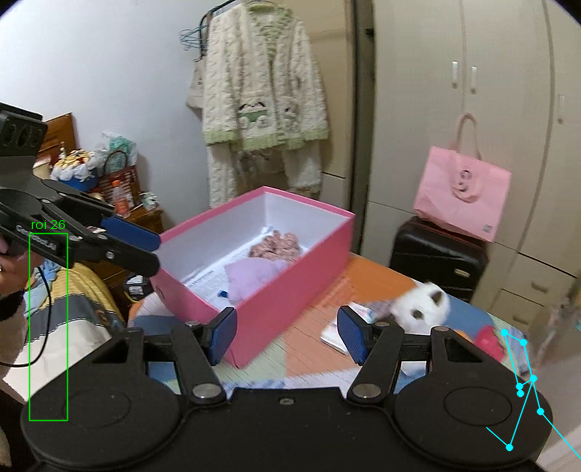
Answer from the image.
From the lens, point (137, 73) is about 1022 millimetres away.
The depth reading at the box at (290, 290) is 345 millimetres.
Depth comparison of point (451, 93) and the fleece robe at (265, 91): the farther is the fleece robe at (265, 91).
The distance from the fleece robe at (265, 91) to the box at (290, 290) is 871 millimetres.
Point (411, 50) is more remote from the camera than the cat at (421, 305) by 371 millimetres.
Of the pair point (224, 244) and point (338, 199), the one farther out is point (338, 199).
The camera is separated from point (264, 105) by 923 millimetres.
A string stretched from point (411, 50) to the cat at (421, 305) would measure 927 millimetres.
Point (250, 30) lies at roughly 755 millimetres from the camera.
